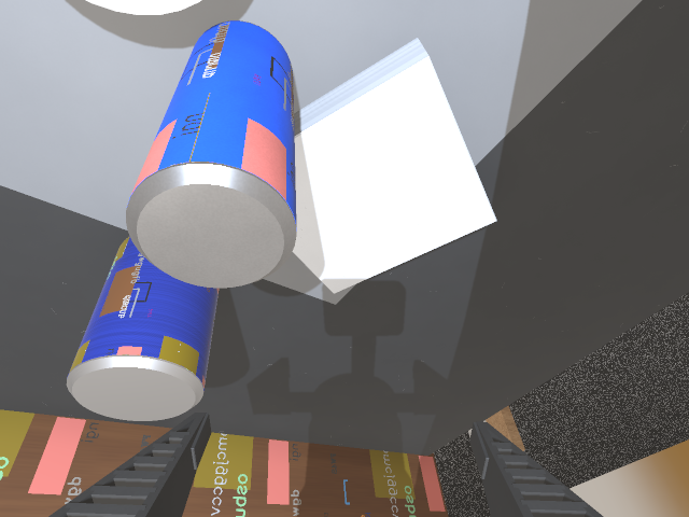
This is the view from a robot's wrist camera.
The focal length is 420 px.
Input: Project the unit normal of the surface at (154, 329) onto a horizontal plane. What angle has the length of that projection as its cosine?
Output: approximately 0°
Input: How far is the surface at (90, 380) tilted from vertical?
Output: approximately 90°
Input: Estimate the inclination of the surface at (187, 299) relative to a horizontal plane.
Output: approximately 90°
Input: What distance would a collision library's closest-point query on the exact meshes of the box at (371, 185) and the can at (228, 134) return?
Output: approximately 0.007 metres
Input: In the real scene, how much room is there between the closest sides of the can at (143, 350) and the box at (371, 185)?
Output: approximately 0.058 metres
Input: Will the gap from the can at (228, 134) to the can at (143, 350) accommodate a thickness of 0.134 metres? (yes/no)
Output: no
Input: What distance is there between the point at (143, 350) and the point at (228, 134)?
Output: approximately 0.149 metres
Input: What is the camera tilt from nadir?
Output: approximately 46°
